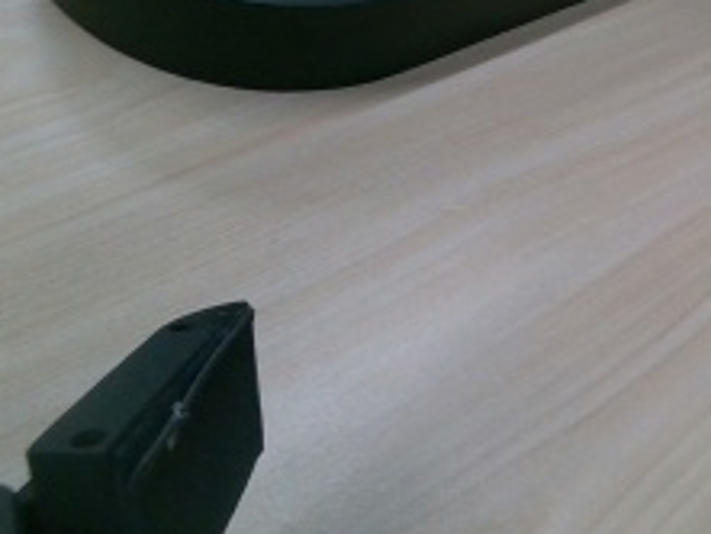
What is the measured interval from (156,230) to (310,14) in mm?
69

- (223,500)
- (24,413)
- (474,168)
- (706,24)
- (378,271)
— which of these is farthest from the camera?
(706,24)

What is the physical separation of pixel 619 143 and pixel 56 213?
161 millimetres

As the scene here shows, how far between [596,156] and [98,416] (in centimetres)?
17.8

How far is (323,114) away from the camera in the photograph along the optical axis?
0.681ft

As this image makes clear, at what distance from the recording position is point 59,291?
168 mm

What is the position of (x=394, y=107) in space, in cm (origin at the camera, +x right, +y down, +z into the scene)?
(1.2, -4.8, 21.2)

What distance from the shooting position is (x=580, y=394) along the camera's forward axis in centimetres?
16.4

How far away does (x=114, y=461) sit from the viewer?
66mm

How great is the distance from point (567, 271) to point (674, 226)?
1.61 inches

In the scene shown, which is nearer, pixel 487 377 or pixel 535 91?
pixel 487 377

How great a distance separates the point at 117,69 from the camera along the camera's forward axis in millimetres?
208

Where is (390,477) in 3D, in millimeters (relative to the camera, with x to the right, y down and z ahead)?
(8, 46, 150)

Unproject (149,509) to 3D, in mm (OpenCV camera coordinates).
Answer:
(-20, 24, 70)

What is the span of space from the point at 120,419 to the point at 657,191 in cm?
18.1

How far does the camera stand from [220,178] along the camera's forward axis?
19.1cm

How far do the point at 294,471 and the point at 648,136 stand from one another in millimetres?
154

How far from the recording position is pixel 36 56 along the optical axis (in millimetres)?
208

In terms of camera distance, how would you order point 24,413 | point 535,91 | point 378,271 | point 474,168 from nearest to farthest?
point 24,413
point 378,271
point 474,168
point 535,91

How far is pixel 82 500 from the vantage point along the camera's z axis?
6.7 cm

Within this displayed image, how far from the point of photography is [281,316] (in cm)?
17.0

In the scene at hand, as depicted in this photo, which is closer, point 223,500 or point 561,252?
point 223,500

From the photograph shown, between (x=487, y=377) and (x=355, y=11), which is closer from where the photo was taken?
(x=487, y=377)
